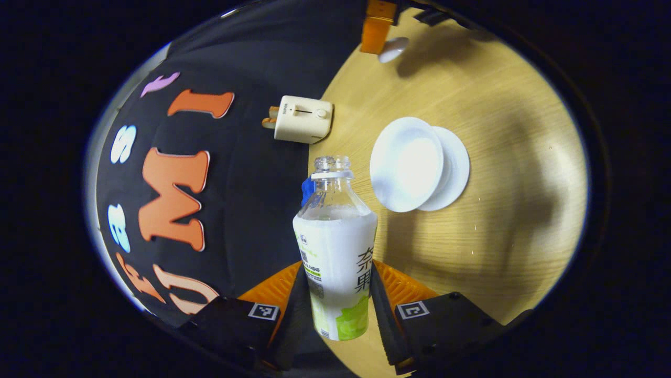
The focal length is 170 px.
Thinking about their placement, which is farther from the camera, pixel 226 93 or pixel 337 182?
pixel 226 93

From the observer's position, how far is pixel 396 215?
8.79 inches

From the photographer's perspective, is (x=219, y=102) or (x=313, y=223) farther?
(x=219, y=102)

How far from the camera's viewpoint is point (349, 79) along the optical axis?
372 millimetres

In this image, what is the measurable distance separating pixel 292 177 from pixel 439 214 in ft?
1.756

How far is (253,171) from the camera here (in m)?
0.540

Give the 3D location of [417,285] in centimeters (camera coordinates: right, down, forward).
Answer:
(5.5, 7.2, 8.7)

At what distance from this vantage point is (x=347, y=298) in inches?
3.91

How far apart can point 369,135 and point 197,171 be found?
21.81 inches

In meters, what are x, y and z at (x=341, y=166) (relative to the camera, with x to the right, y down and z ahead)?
(0.004, -0.020, 0.112)

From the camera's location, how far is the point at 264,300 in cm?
7.5

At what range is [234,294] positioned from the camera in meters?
0.408

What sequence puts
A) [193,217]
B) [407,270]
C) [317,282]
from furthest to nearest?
[193,217] → [407,270] → [317,282]

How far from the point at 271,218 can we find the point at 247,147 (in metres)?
0.303

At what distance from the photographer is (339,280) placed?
3.80 inches

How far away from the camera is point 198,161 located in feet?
1.390

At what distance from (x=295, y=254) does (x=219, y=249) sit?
10.98 inches
